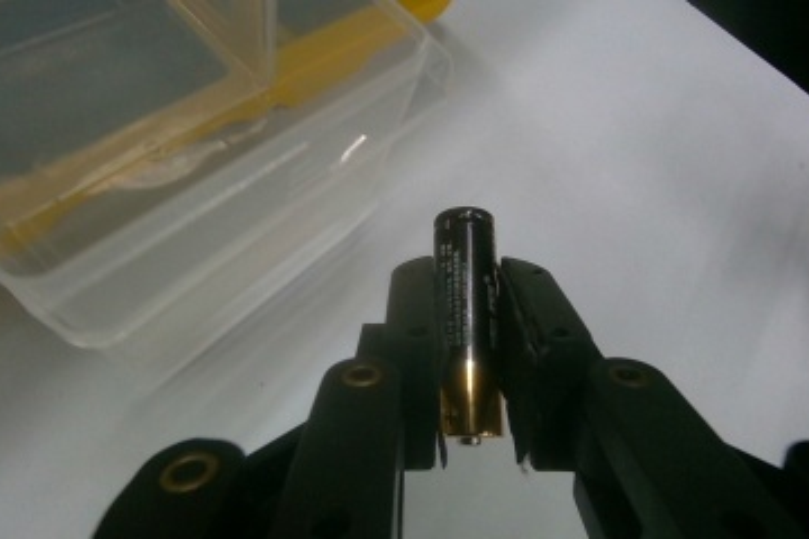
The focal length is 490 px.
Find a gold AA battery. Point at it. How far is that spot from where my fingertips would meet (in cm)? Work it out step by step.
Where the fingertips would meet: at (461, 302), depth: about 11.4 cm
Gold AA battery: at (464, 245), depth: about 9.5 cm
Forward = object depth - fingertip depth = 9.5 - 11.4 = -1.9 cm
Right of the fingertips: about -0.1 cm
Down from the fingertips: about -1.2 cm
Total distance = sqrt(forward^2 + right^2 + down^2) = sqrt((-1.9)^2 + (-0.1)^2 + (-1.2)^2) = 2.2 cm
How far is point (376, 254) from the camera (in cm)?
22.2
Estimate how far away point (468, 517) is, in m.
0.188
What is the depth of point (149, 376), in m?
0.177
